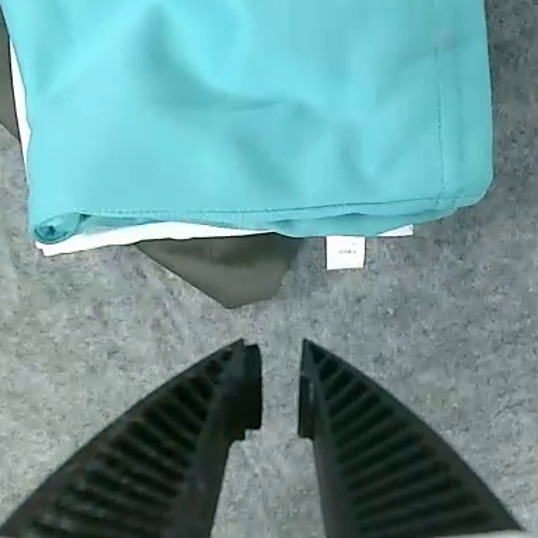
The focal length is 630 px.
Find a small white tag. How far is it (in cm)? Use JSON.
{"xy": [340, 252], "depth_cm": 26.7}
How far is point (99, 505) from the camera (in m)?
0.09
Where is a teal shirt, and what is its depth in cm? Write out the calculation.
Pixel: (255, 81)
Edge pixels: (25, 90), (488, 81)
Apparent size = sqrt((488 - 25)**2 + (90 - 81)**2) = 463 px
Real size ~ 15.6 cm
Depth = focal length * real size / apparent size = 630 * 15.6 / 463 = 21.2 cm
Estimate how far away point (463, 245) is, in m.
0.27
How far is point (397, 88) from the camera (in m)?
0.20
